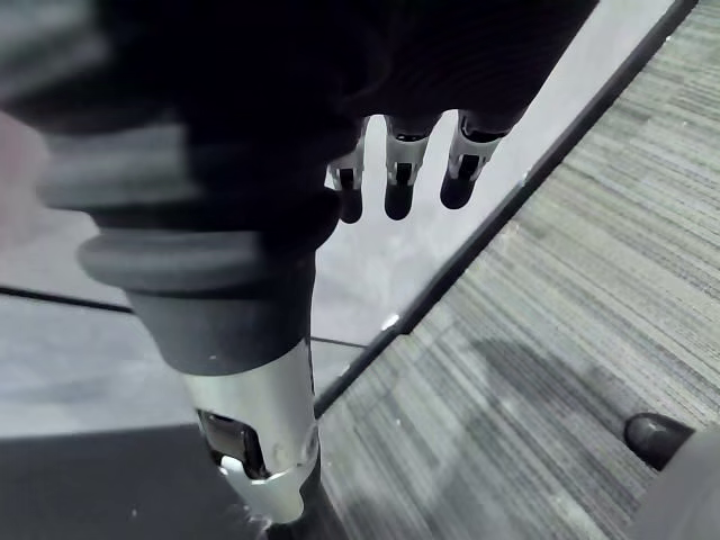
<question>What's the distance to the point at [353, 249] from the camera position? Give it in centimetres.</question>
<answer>The point at [353, 249] lies at roughly 47.5 centimetres from the camera.</answer>
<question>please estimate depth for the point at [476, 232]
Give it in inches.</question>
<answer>The z-distance from the camera to the point at [476, 232] is 25.0 inches.</answer>
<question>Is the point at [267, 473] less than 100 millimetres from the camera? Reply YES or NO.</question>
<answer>YES</answer>
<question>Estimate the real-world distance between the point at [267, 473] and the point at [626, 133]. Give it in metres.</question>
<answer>The distance from the point at [267, 473] to the point at [626, 133] is 0.744 metres.</answer>
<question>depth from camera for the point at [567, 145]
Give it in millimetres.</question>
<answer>The point at [567, 145] is at a depth of 597 millimetres.</answer>
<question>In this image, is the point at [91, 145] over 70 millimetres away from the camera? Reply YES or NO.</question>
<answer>NO</answer>
